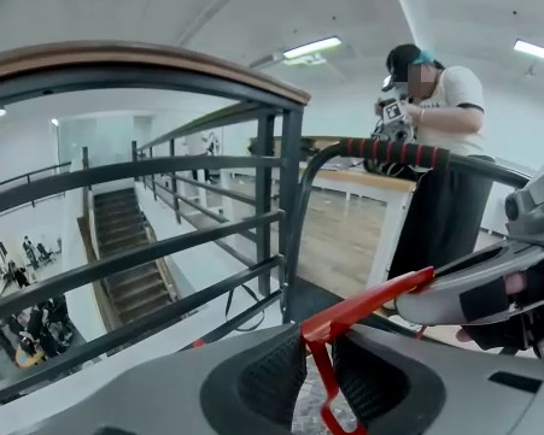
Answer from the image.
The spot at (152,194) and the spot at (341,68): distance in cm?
481 cm

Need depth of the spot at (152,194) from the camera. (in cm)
322 cm

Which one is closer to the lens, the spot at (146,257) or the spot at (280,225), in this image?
the spot at (146,257)

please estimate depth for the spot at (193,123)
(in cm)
113 cm

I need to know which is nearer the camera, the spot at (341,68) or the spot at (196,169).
the spot at (196,169)

